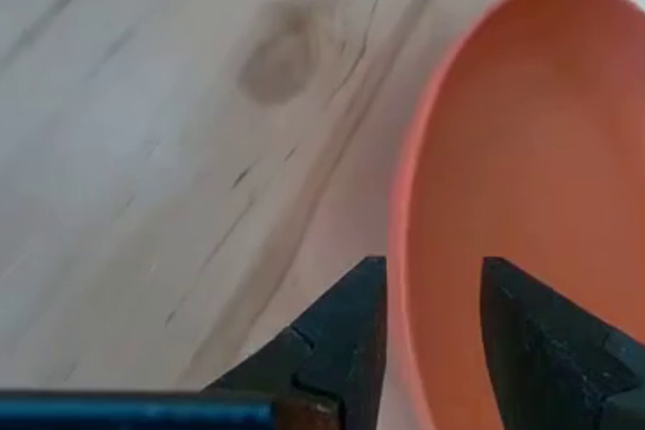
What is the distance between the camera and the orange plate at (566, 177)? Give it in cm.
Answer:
22.3 centimeters
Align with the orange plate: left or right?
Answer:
Right
